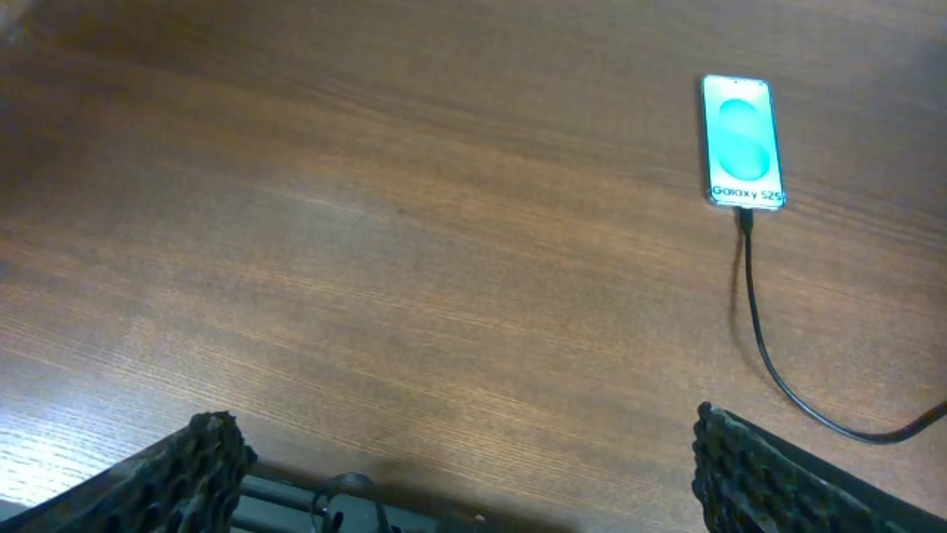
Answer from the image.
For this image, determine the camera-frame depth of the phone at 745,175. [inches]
17.9 in.
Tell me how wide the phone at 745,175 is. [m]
0.071 m.
